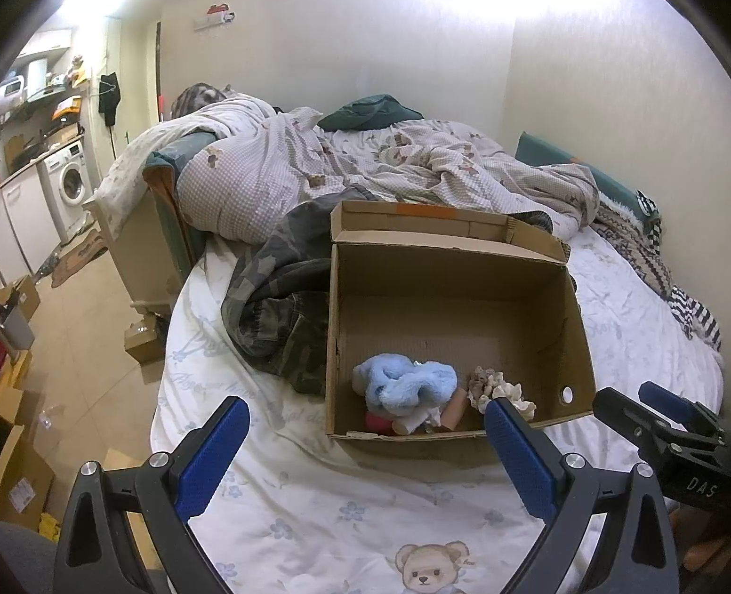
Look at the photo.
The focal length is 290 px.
Input: In this picture, how far from the camera is the spot seen at (403, 382) (cm)?
Output: 23.1 cm
Input: Determine whether the surface at (427, 507) is positioned farther from the camera than the open box seen at (577, 333). Write 1 for yes and 0 for no.
Output: 0
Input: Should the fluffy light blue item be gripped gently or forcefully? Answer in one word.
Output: Gently
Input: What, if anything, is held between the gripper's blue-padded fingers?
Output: The gripper isn't holding anything; its fingers are open.
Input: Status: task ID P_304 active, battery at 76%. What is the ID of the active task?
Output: P_304
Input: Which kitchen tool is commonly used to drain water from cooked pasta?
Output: A colander
Input: Where along the depth axis is the bed seen at (285, 502), counting from the camera (cm)?
Output: 21.8 cm
Input: Check which of the surface at (381, 476) and the surface at (523, 264) is farther from the camera.
Output: the surface at (523, 264)
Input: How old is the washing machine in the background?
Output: I can't tell the washing machine's age from a photo.
